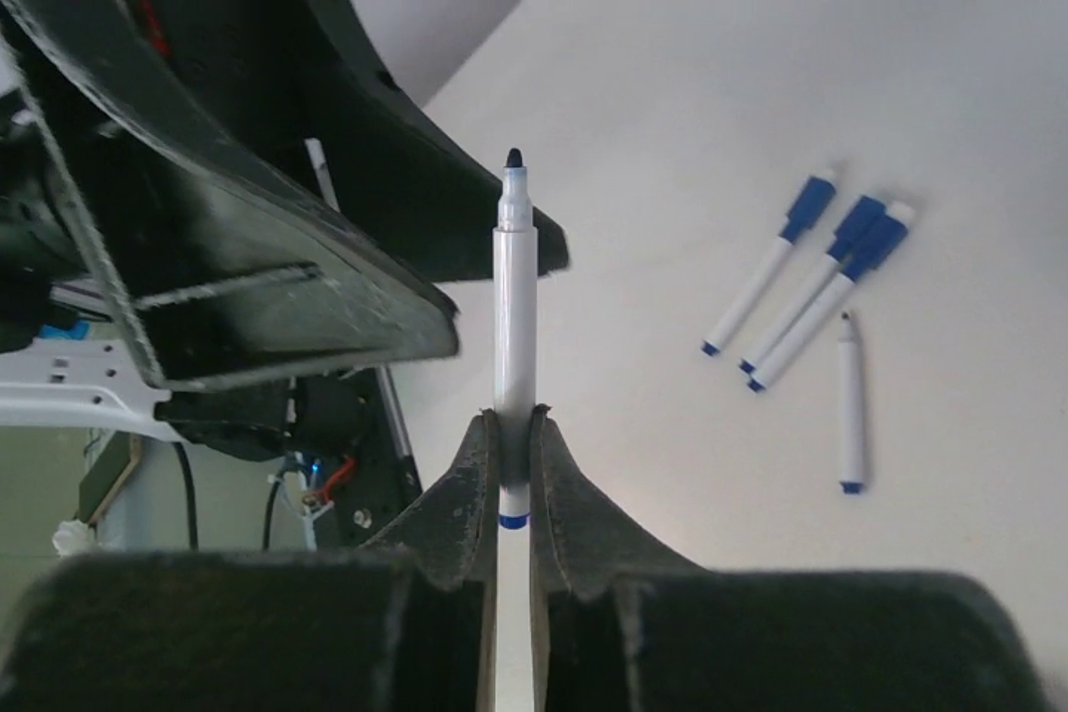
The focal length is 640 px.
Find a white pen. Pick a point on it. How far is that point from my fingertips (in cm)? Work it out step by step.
Where the fingertips would meet: pixel (517, 429), depth ≈ 14.9 cm
White pen: pixel (853, 423), depth ≈ 29.5 cm
Forward = object depth − fingertip depth = 29.5 − 14.9 = 14.6 cm
Right of the fingertips ≈ 15.4 cm
Down from the fingertips ≈ 1.4 cm
Total distance = √(forward² + right² + down²) = √(14.6² + 15.4² + 1.4²) = 21.3 cm
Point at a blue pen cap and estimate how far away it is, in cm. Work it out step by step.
Position in the image: (818, 192)
Opposite edges: (789, 239), (830, 171)
Apparent size = √((830 − 789)² + (239 − 171)²) = 79 px
True size ≈ 4.4 cm
Distance = focal length × true size / apparent size = 640 × 4.4 / 79 = 35.6 cm
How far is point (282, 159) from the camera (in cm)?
19.1
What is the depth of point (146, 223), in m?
0.15
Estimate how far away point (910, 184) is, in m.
0.31
